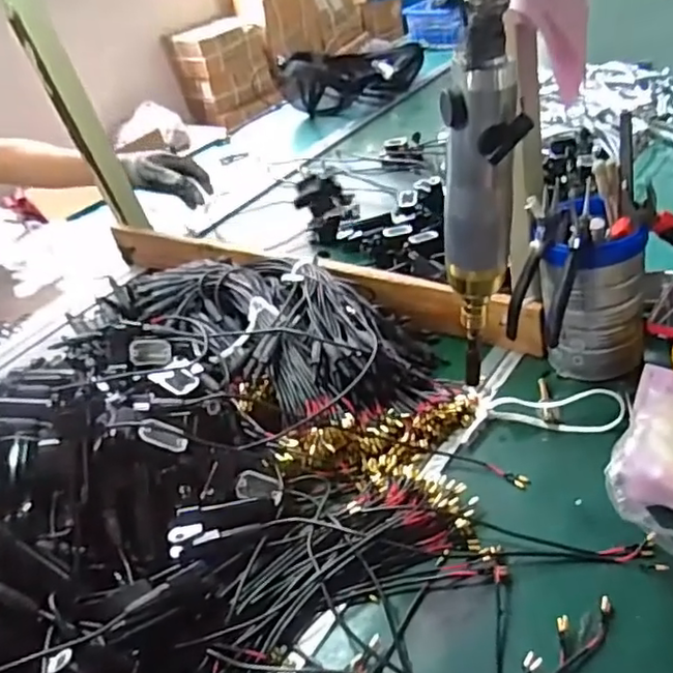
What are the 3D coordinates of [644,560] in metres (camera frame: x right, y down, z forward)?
(0.239, 0.174, 0.455)

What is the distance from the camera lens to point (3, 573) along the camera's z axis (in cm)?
47.2

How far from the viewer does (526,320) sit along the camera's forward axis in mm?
658

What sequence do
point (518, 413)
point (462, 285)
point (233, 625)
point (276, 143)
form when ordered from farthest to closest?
1. point (276, 143)
2. point (518, 413)
3. point (233, 625)
4. point (462, 285)

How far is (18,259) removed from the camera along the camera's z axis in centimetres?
120.1

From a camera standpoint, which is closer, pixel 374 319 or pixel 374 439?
pixel 374 439

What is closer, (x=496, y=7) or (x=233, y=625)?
(x=496, y=7)

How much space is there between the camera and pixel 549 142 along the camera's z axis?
3.743 ft

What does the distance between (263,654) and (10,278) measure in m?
0.895

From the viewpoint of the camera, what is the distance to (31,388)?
0.662 metres

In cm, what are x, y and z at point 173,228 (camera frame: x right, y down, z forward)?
(-27.3, -18.2, 119.4)

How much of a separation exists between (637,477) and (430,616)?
19.9cm

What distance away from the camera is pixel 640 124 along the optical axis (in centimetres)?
106.4

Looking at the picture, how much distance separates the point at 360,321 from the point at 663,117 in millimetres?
772

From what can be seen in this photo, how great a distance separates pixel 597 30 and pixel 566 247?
2.003 meters

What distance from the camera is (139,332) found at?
2.387 feet

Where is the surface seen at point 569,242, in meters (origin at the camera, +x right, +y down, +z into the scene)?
(0.205, -0.081, 0.546)

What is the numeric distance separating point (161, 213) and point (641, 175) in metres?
0.824

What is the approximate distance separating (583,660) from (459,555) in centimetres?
12.5

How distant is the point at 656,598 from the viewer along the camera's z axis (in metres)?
0.429

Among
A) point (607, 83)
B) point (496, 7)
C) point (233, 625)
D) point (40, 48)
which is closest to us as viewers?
point (496, 7)

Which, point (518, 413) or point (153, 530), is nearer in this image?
point (153, 530)

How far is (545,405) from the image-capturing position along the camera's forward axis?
0.593 m
